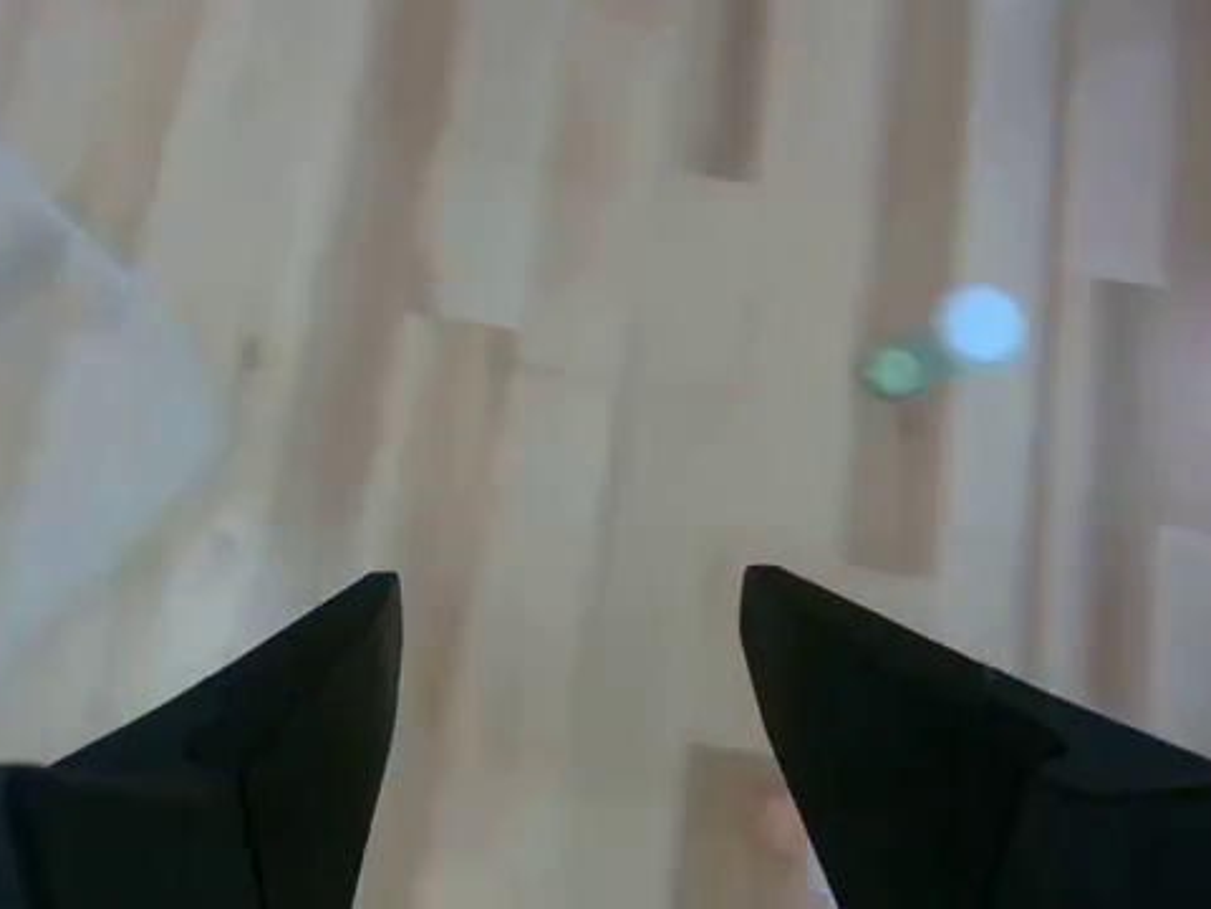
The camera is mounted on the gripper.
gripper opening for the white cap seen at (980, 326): 3.0 centimeters
